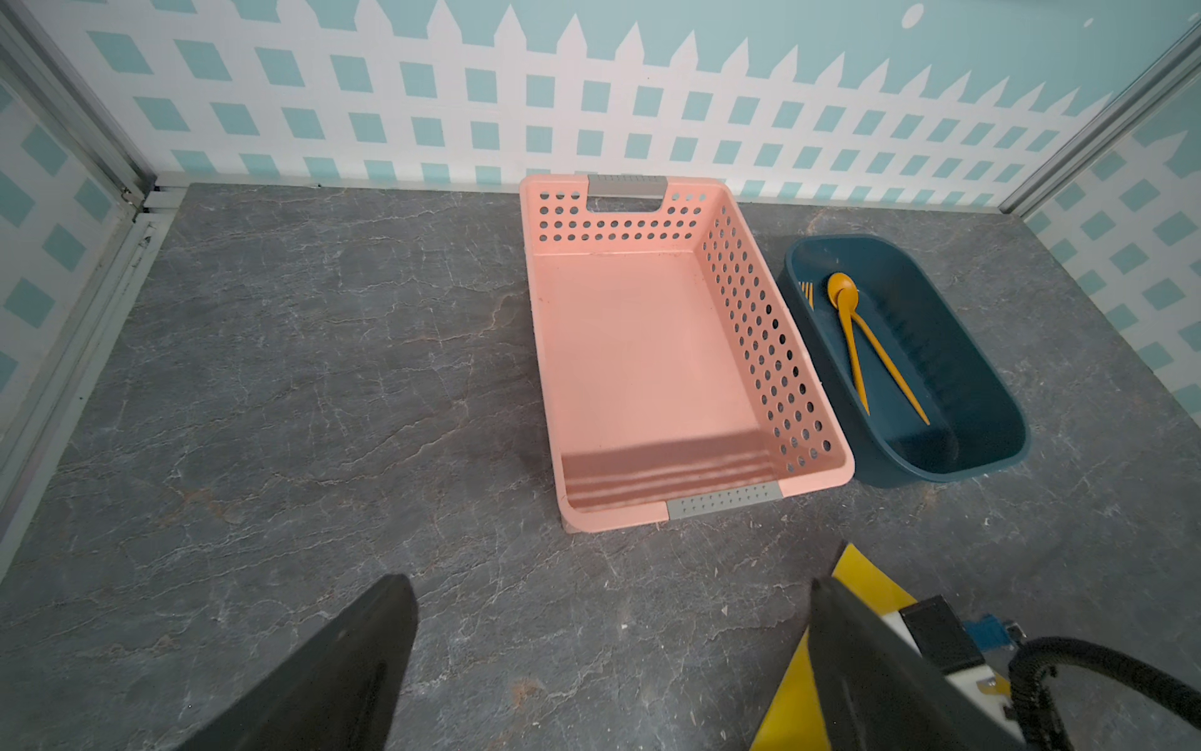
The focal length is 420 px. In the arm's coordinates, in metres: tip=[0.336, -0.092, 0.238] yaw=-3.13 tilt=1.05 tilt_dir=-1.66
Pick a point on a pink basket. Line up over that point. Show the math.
Pink basket: at (690, 415)
Spot straight below the gripper: (549, 640)
Error right in the image ≈ 0.118 m
Error up in the image ≈ 0.162 m
Image right, in the arm's axes = (cos(yaw), sin(yaw)) = (cos(-3.13), sin(-3.13)) = (-1.000, -0.012)
Image up, in the arm's axes = (-sin(yaw), cos(yaw)) = (0.012, -1.000)
Move = error right · image right + error up · image up = 0.118 · (-1.000, -0.012) + 0.162 · (0.012, -1.000) = (-0.116, -0.163) m
Goal = tip + move = (0.336, -0.092) + (-0.116, -0.163) = (0.220, -0.255) m
Length of the move = √((-0.116)² + (-0.163)²) = 0.200 m
Lined up before the move (within 0.02 m)? 0.200 ≥ 0.02, so no
